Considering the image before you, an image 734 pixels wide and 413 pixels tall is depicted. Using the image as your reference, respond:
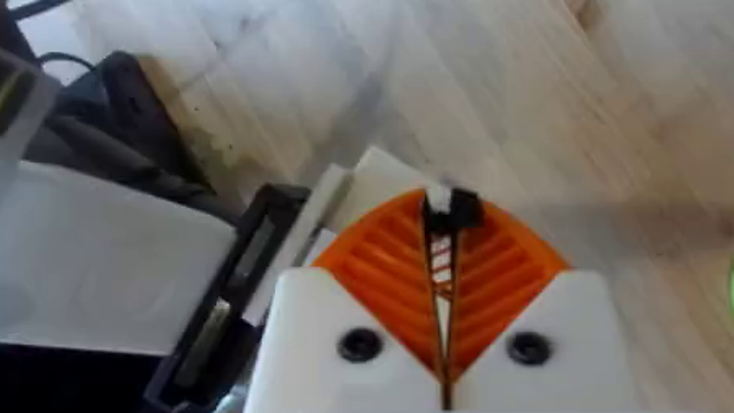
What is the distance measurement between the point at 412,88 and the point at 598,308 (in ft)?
0.99

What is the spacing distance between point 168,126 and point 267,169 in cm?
8.4

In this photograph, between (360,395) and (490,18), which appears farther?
(490,18)

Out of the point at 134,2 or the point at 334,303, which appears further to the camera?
the point at 134,2

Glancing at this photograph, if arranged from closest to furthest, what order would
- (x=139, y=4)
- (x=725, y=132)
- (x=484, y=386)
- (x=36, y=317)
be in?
(x=484, y=386), (x=36, y=317), (x=725, y=132), (x=139, y=4)

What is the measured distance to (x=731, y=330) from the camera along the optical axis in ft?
1.21

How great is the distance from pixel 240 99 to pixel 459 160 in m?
0.17

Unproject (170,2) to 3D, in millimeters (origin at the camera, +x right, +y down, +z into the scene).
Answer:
(-149, -157, 474)

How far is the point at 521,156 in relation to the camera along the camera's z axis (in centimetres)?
40.4

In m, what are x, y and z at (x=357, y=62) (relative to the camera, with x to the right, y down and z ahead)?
(-0.006, -0.105, 0.435)

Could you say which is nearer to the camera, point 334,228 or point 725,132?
point 334,228

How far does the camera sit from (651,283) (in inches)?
14.97

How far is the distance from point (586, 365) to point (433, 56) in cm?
32.6

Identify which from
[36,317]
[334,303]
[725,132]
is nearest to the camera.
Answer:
[334,303]

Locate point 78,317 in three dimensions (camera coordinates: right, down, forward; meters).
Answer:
(-0.089, 0.035, 0.197)

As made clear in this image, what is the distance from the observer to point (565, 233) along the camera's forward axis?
395 mm

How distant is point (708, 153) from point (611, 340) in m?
0.30

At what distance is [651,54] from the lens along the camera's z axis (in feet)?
1.26

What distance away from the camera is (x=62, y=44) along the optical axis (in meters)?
0.50

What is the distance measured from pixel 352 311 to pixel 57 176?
0.307ft

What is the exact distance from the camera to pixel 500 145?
407 millimetres

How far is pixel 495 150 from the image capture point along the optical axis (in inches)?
16.07

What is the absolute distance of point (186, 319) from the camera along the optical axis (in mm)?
229
